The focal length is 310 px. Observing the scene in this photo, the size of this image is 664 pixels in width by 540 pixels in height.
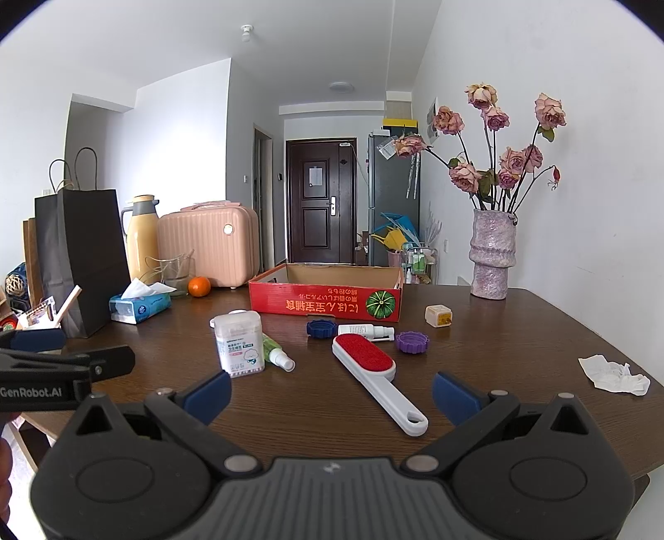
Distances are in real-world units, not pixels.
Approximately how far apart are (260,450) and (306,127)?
521.7cm

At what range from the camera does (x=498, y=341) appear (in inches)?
19.99

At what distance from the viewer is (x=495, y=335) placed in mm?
538

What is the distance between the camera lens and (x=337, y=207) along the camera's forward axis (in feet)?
16.068

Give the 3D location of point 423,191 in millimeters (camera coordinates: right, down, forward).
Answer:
(905, -1096, 2904)

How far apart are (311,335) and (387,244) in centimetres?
252.0

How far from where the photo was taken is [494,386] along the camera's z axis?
37.1 centimetres

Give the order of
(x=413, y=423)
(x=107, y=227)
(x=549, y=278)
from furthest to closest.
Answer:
(x=549, y=278)
(x=107, y=227)
(x=413, y=423)

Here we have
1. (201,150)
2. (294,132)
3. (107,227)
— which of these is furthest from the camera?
(294,132)

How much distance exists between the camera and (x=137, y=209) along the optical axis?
2.711ft

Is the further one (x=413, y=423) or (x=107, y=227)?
(x=107, y=227)

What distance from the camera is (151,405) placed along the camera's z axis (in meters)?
0.073

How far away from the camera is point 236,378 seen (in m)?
0.409

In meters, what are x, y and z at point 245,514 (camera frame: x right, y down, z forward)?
(-0.015, 0.035, 0.041)

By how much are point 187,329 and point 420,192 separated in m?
3.045

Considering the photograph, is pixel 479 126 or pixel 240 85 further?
pixel 240 85

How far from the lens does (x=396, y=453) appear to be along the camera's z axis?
0.890 ft

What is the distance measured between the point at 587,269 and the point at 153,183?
12.116 feet

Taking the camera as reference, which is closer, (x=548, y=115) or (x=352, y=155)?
(x=548, y=115)

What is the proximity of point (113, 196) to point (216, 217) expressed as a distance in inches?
11.97

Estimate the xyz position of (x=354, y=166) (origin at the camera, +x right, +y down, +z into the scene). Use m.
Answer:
(0.335, -2.166, 4.682)

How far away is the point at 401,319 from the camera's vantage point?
2.076 ft

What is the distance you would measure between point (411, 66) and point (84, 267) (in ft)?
11.159
